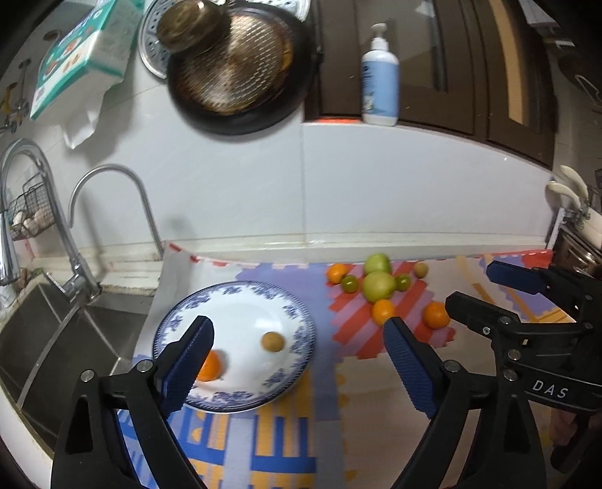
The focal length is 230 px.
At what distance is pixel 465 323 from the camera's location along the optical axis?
10.4 centimetres

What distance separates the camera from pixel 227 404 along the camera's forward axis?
0.195 m

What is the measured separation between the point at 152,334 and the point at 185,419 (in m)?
0.140

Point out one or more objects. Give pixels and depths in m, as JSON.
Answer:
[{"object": "plate", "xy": [241, 301], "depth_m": 0.342}]

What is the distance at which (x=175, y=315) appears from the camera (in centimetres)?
30.5

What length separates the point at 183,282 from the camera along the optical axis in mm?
348

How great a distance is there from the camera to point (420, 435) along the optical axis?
156 mm

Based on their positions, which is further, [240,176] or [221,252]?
[221,252]

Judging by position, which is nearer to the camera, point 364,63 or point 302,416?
point 302,416

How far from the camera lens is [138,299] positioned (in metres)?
0.374

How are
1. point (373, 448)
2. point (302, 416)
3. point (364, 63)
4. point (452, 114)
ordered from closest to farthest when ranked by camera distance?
point (373, 448) < point (302, 416) < point (364, 63) < point (452, 114)

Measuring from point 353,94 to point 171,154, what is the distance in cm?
33.2

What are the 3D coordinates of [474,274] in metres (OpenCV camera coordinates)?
(0.356, 0.038, 0.366)

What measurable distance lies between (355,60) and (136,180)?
0.405m

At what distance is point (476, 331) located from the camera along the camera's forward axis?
9.5cm

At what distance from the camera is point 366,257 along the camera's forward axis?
15.95 inches

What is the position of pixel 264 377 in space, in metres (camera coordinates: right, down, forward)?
(-0.038, 0.136, 0.230)

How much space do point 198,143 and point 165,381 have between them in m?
0.356
